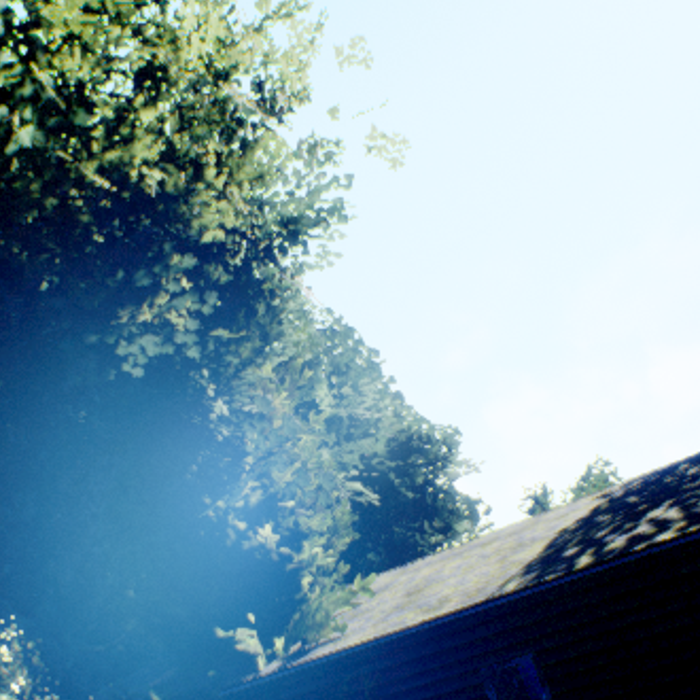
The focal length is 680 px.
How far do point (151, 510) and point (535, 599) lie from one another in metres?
8.50

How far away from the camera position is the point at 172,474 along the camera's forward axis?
49.3 feet

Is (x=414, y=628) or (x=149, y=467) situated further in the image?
(x=149, y=467)

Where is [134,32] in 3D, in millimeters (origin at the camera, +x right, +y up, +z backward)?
(-4437, 6365, -14659)

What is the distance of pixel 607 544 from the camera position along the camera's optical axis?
10637 mm

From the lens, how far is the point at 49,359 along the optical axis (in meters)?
13.1

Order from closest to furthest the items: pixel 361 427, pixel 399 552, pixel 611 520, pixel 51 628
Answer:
1. pixel 611 520
2. pixel 51 628
3. pixel 361 427
4. pixel 399 552

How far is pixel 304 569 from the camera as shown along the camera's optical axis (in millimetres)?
14357

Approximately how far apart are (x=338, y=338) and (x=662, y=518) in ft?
51.3

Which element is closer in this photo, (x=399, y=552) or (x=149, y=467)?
(x=149, y=467)

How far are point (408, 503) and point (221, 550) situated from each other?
48.5ft

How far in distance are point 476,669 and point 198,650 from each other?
251 inches

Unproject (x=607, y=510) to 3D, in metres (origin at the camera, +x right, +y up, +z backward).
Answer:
(5.08, -3.22, -13.43)

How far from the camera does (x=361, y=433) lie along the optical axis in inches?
1152

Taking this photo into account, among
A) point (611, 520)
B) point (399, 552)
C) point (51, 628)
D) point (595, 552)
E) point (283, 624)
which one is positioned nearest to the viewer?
point (595, 552)

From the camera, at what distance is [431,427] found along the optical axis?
3023 centimetres

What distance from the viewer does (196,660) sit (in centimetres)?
1419

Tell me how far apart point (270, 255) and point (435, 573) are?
9.11m

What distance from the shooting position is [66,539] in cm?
1331

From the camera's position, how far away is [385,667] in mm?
12124

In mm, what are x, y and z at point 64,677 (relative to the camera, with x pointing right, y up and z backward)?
(-12944, -14855, -28357)

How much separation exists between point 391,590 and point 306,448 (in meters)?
3.99

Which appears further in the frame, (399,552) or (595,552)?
(399,552)
